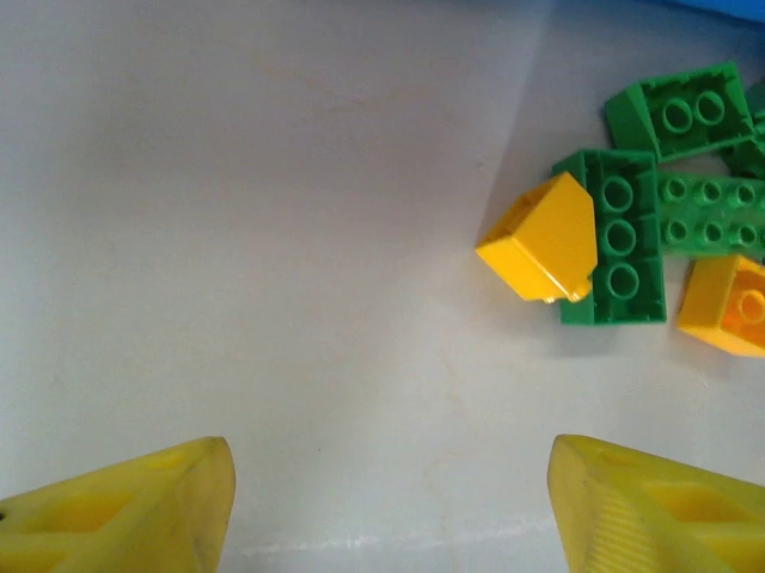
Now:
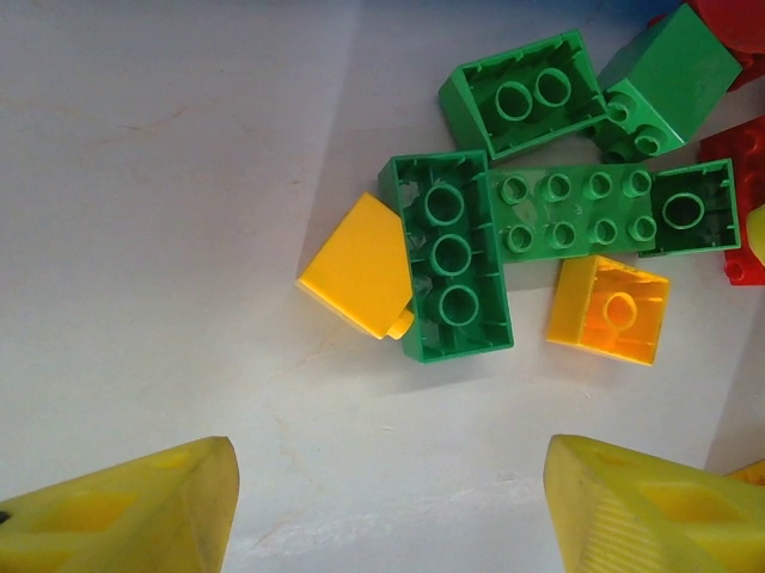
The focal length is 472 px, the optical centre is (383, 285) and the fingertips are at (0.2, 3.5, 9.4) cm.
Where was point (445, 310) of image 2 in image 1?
[612, 283]
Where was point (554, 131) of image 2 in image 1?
[709, 144]
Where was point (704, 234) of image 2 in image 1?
out of view
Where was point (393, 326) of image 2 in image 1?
[577, 288]
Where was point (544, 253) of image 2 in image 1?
[693, 247]
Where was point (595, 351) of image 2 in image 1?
[725, 340]
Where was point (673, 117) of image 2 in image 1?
out of view
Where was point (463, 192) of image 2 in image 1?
[632, 186]
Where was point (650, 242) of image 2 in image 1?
out of view
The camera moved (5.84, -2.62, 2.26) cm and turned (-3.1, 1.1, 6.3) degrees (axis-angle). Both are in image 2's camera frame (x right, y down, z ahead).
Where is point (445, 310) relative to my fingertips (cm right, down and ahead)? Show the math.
Match in image 1: (612, 283)
Lens distortion: small
With the camera's turn undone = (612, 283) rotated by (3.1, -1.1, -6.3) degrees = (599, 233)
Parallax in x = 599 − 445 = 154 px
Pixels from centre = 599 − 383 = 216 px
Depth = (focal length × move right − pixels from centre × move ahead) / parallax = (472 × 5.84 − 216 × 2.26) / 154 = (2756.48 − 488.16) / 154 = 2268.32 / 154 = 14.7 cm
Right of the camera = (x − centre x) × depth / focal length = (445 − 383) × 14.7 / 472 = 1.9 cm
Down from the camera = (y − centre y) × depth / focal length = (310 − 285) × 14.7 / 472 = 0.8 cm
Offset = (right, down, depth) − fingertips = (1.9, 0.8, 14.7) − (0.2, 3.5, 9.4) = (1.7, -2.7, 5.3) cm
Between the fingers? no
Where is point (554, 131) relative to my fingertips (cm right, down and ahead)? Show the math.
Match in image 1: (709, 144)
Lens distortion: small
With the camera's turn undone = (709, 144) rotated by (3.1, -1.1, -6.3) degrees = (683, 83)
Parallax in x = 683 − 554 = 129 px
Pixels from centre = 683 − 383 = 300 px
Depth = (focal length × move right − pixels from centre × move ahead) / parallax = (472 × 5.84 − 300 × 2.26) / 129 = (2756.48 − 678) / 129 = 2078.48 / 129 = 16.1 cm
Right of the camera = (x − centre x) × depth / focal length = (554 − 383) × 16.1 / 472 = 5.8 cm
Down from the camera = (y − centre y) × depth / focal length = (131 − 285) × 16.1 / 472 = -5.3 cm
Offset = (right, down, depth) − fingertips = (5.8, -5.3, 16.1) − (0.2, 3.5, 9.4) = (5.6, -8.8, 6.7) cm
Between the fingers? no
